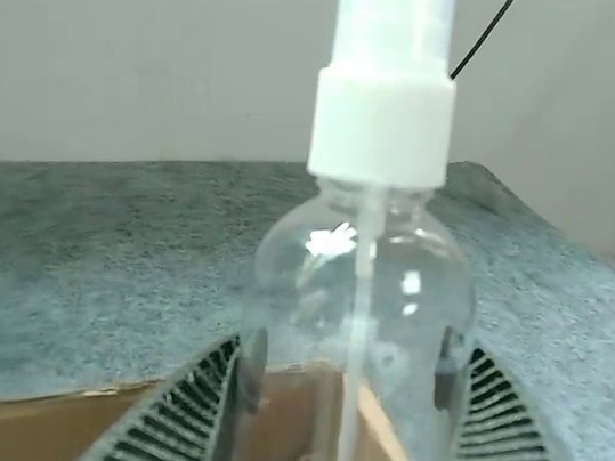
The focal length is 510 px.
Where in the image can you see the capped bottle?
(356, 298)

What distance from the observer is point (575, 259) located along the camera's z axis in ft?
1.127

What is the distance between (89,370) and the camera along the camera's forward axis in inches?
7.35

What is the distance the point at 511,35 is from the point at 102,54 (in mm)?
296

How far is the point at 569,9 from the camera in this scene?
40.4 centimetres

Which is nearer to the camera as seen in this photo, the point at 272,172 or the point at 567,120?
the point at 272,172

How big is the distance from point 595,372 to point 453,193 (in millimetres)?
180

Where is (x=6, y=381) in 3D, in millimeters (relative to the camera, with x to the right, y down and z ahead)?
(-102, 51, 176)

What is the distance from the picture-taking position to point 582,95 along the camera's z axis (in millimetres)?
468

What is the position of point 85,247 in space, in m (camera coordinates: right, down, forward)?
(-0.106, 0.008, 0.248)

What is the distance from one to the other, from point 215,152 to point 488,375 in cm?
26.0

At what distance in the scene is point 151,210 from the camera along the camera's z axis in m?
0.286

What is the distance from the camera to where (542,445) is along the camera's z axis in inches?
4.23

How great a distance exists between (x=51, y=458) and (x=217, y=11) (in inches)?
9.65

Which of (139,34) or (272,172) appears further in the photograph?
(272,172)

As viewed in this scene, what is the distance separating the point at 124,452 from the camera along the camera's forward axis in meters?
0.107

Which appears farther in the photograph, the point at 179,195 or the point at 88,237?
the point at 179,195

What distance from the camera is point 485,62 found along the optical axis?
1.316 feet
